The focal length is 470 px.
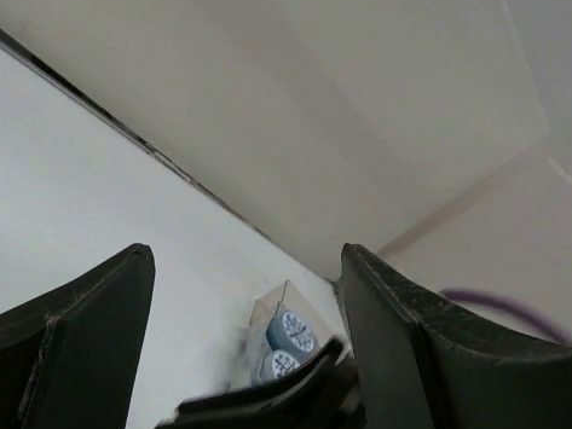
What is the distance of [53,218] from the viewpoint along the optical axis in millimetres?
475

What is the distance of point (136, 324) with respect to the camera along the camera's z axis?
0.130 m

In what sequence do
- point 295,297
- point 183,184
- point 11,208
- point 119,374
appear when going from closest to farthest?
point 119,374, point 11,208, point 295,297, point 183,184

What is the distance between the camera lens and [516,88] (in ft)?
2.801

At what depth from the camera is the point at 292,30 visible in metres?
0.671

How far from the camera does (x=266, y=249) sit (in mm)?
869

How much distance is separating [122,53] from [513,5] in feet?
1.999

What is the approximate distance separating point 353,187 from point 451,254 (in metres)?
0.255

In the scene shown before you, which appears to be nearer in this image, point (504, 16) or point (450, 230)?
point (504, 16)

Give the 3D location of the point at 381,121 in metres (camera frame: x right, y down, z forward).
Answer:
(0.166, -0.163, 0.828)

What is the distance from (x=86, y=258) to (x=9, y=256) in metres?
0.086

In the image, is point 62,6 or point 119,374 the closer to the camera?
point 119,374

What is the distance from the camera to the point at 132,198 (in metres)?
0.610

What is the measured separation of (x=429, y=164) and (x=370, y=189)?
12.3 centimetres

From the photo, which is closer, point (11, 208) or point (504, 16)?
point (11, 208)

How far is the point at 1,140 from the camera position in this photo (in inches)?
18.64

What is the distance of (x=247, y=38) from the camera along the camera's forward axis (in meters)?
0.662

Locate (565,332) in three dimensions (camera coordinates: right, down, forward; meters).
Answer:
(0.457, 0.193, 0.795)

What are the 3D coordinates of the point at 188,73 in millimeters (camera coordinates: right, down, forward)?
(-143, -206, 677)

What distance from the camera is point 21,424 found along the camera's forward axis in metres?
0.070

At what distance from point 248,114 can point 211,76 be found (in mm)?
90

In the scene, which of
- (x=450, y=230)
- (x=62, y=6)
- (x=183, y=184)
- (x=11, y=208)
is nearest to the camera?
(x=11, y=208)

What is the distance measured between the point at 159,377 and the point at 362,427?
0.291 meters
